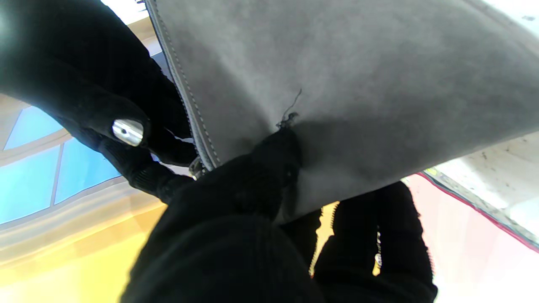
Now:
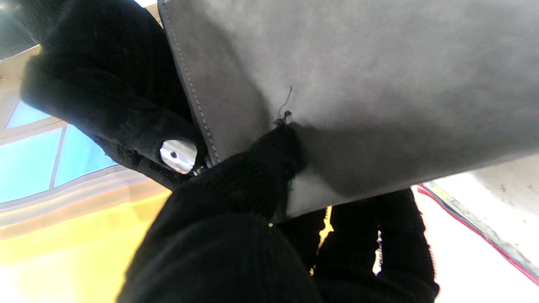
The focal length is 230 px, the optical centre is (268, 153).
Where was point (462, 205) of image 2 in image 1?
[451, 179]
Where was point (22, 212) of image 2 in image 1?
[24, 231]
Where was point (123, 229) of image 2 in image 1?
[126, 239]
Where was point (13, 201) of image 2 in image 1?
[15, 220]
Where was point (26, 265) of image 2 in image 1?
[31, 283]
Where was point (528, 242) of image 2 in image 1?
[513, 205]
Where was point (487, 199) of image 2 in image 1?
[472, 169]
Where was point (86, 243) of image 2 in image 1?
[89, 256]
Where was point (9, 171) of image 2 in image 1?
[9, 191]
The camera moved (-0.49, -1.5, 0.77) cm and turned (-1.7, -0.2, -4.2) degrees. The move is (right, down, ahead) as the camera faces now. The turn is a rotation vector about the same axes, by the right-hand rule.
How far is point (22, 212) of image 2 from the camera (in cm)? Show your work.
Same point in image 1: (24, 231)
Lens distortion: too large to triangulate
Estimated depth: about 55.0 cm
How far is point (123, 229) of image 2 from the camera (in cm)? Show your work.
Same point in image 1: (126, 239)
Lens distortion: small
Without the rotation = (126, 239) rotated by (1.7, 0.2, 4.2) degrees = (123, 221)
Shift in y = 221 - 229 = -8 px, too small to triangulate
Estimated depth: about 50.7 cm
